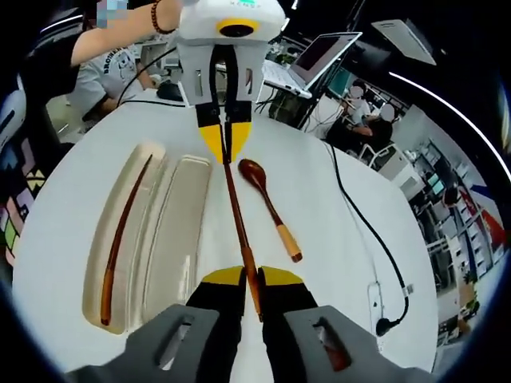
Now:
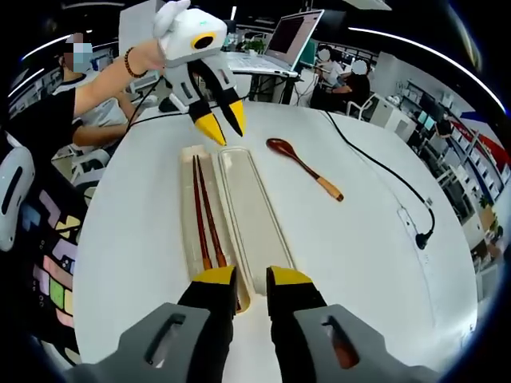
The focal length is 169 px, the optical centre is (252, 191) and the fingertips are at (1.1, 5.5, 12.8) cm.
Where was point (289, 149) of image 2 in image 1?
[261, 179]
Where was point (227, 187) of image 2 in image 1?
[166, 201]
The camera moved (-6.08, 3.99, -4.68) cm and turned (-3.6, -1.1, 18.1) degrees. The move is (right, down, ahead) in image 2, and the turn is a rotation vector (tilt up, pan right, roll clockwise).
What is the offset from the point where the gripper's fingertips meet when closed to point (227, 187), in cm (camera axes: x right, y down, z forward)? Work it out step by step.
Same point in image 1: (166, 201)
Lens distortion: too large to triangulate
Estimated depth ≈ 23.7 cm
Right of the camera = (x − centre x) × depth / focal length = (227 − 252) × 23.7 / 169 = -3.5 cm
Down from the camera = (y − centre y) × depth / focal length = (187 − 191) × 23.7 / 169 = -0.6 cm
From the fingertips = (right, down, depth) − fingertips = (-3.5, -0.6, 23.7) − (1.1, 5.5, 12.8) = (-4.6, -6.1, 10.9) cm
Would the fingertips close on that exact spot? no
